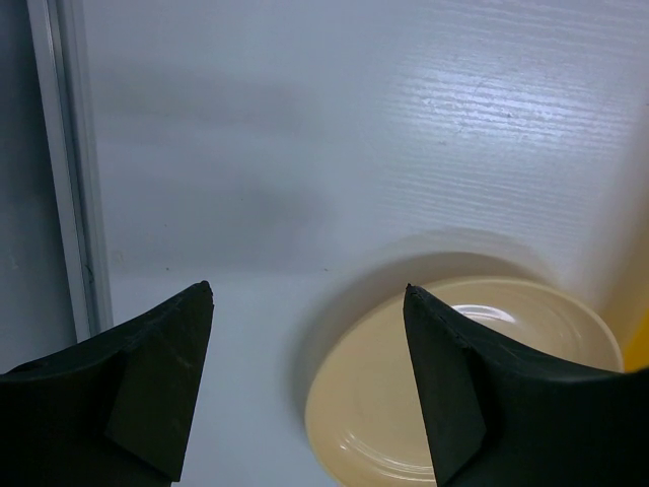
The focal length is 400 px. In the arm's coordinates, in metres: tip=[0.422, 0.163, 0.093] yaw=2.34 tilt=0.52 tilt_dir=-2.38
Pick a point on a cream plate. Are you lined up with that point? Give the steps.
Cream plate: pixel (366, 431)
Spot straight below the gripper: (314, 228)
Gap right in the image ≈ 0.034 m
Gap up in the image ≈ -0.154 m
Image right, in the arm's axes = (cos(yaw), sin(yaw)) = (cos(2.34), sin(2.34)) = (-0.696, 0.718)
Image up, in the arm's axes = (-sin(yaw), cos(yaw)) = (-0.718, -0.696)
Move = gap right * image right + gap up * image up = 0.034 * (-0.696, 0.718) + (-0.154) * (-0.718, -0.696) = (0.087, 0.132) m
Goal = tip + move = (0.422, 0.163) + (0.087, 0.132) = (0.509, 0.295) m
Length of the move = sqrt(0.087^2 + 0.132^2) = 0.158 m
Lined up (within 0.02 m)? 0.158 >= 0.02, so no
